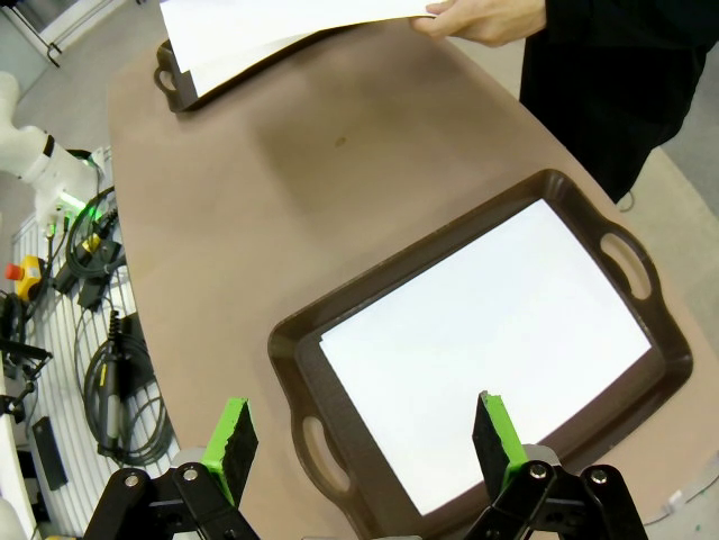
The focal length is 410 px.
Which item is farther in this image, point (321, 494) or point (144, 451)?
point (144, 451)

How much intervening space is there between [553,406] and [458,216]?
0.23m

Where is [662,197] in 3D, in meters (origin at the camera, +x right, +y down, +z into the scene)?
(1.147, -0.321, 1.227)

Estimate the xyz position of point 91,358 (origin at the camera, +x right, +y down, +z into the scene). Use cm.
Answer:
(-51.7, 14.7, 64.8)

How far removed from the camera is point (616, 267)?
389mm

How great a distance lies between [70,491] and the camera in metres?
0.59

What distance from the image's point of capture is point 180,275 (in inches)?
20.03

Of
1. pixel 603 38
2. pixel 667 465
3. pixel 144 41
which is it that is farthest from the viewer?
pixel 144 41

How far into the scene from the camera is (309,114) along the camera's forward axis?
556mm

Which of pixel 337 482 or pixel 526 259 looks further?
pixel 526 259

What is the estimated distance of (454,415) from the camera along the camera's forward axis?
0.38 metres

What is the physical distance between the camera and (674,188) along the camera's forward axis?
1.22m

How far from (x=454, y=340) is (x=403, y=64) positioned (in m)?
0.42

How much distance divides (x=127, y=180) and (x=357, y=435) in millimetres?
554

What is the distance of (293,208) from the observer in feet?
1.65

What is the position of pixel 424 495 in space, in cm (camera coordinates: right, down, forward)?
(6.1, 20.9, 35.8)

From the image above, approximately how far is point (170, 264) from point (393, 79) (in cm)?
41.7

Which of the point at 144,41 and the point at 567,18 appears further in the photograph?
the point at 144,41

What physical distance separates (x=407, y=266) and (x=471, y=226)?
0.08 m

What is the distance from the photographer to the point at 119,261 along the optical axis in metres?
0.70

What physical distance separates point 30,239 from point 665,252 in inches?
78.53

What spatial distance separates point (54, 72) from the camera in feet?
9.29

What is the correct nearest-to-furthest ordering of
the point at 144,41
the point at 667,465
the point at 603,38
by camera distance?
the point at 667,465, the point at 603,38, the point at 144,41
